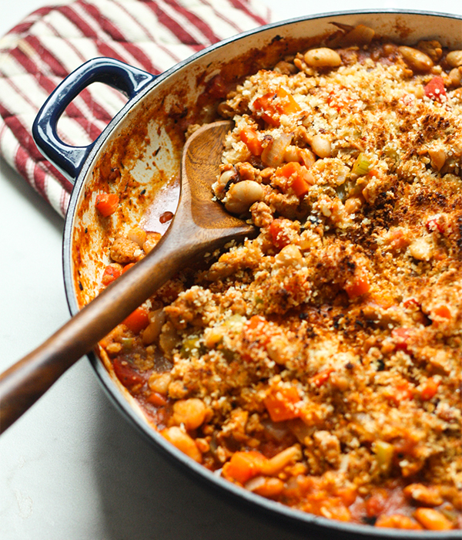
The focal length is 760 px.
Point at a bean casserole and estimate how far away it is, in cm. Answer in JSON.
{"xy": [319, 292], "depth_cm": 36.3}
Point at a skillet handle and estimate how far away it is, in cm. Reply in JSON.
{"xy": [66, 96], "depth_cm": 38.9}
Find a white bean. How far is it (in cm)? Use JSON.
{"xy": [242, 196], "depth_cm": 38.2}
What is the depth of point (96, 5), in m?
0.488
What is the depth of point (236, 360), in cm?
34.2
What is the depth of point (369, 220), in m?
0.380
